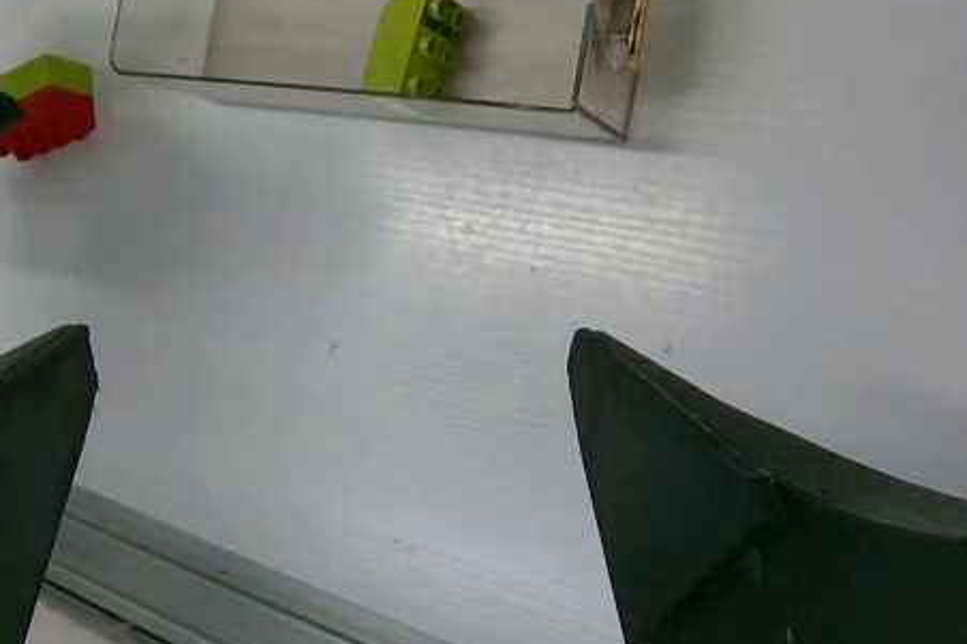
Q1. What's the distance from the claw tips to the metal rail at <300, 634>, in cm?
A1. Around 28.5 centimetres

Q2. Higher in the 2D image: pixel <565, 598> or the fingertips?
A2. The fingertips

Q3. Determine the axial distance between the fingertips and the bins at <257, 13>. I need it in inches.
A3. Around 10.9 inches

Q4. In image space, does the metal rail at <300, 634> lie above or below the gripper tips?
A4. Below

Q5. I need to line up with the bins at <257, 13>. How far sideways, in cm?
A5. Left by 4.8 centimetres

